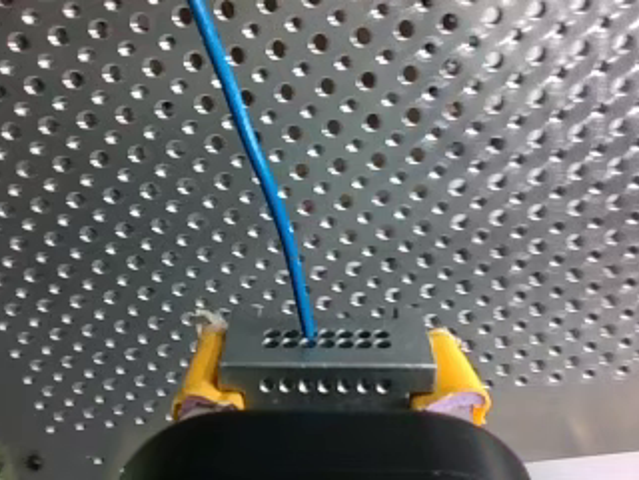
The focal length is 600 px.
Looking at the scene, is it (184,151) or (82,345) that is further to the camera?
(82,345)

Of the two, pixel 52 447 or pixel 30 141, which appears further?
pixel 52 447

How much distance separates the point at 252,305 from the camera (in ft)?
1.138

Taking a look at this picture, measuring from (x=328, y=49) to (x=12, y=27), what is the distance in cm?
14.7

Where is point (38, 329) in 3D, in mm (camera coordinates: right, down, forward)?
(-166, 53, 357)

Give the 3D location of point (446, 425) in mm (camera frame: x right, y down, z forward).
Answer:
(18, 26, 84)

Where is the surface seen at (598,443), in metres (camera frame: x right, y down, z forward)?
(0.179, 0.130, 0.385)

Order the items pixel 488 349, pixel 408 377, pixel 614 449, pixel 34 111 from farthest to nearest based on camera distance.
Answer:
pixel 614 449 → pixel 488 349 → pixel 34 111 → pixel 408 377

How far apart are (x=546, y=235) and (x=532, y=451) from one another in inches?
6.11

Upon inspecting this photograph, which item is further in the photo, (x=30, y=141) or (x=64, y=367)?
(x=64, y=367)

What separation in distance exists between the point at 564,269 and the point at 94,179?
258mm

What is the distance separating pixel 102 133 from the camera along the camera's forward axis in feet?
1.001

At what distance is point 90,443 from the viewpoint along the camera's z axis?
15.51 inches

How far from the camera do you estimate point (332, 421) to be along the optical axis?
0.085 meters

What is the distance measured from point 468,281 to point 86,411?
0.833 feet

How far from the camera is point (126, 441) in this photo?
1.289 feet

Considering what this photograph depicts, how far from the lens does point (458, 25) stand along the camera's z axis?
11.06 inches

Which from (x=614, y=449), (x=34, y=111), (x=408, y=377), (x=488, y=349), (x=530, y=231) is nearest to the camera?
(x=408, y=377)

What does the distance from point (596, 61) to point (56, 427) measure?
1.240 feet

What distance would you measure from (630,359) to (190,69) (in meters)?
0.297

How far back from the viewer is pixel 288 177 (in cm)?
31.3

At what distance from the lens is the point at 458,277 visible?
1.104 feet

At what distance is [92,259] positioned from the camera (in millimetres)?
336
